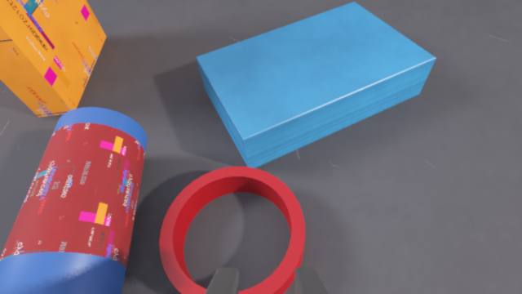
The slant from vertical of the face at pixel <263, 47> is 90°.
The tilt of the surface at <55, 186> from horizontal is 4°.
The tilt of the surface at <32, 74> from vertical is 0°.
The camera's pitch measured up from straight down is 37°.
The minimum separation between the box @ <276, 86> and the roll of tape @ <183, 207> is 1.1 cm.
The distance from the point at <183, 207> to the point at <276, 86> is 11.6 cm.
